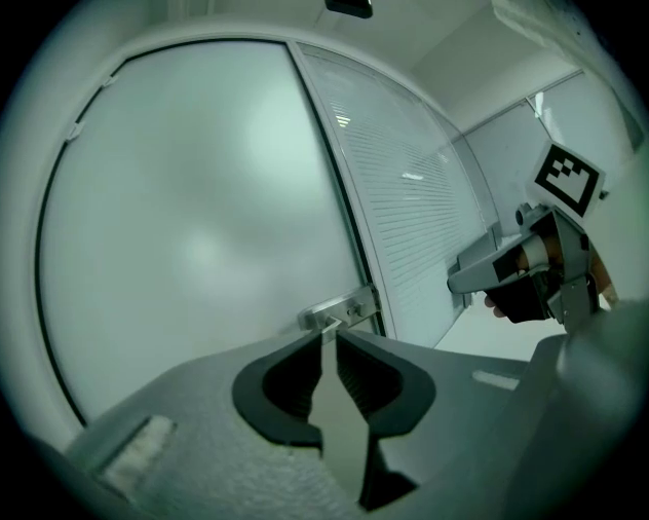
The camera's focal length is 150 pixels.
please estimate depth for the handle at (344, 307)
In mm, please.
312 mm

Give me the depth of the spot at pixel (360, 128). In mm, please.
444 mm

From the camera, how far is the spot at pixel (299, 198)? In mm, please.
326 mm

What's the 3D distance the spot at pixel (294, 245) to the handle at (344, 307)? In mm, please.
165 mm

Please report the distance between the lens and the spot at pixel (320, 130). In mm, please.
375 mm

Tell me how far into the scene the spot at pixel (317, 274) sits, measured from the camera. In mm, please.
319 mm

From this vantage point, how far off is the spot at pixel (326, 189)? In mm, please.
356 mm

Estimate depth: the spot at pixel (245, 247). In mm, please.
269 mm

